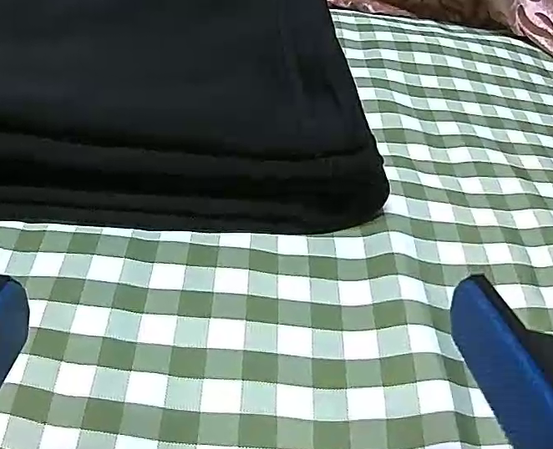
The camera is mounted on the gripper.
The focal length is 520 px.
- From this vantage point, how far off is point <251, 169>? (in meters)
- approx. 0.229 meters
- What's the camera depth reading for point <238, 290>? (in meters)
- approx. 0.231 meters
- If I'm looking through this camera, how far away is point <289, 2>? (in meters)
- approx. 0.301 meters
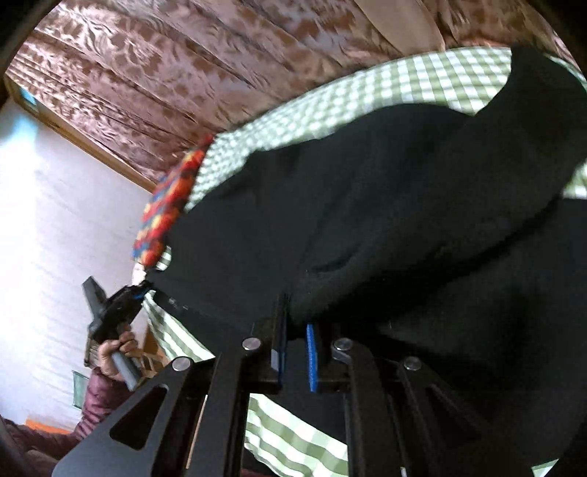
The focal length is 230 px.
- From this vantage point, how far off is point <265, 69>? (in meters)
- approx. 0.342 meters
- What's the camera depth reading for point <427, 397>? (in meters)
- approx. 0.050 meters
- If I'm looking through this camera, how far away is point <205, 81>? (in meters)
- approx. 0.378 meters
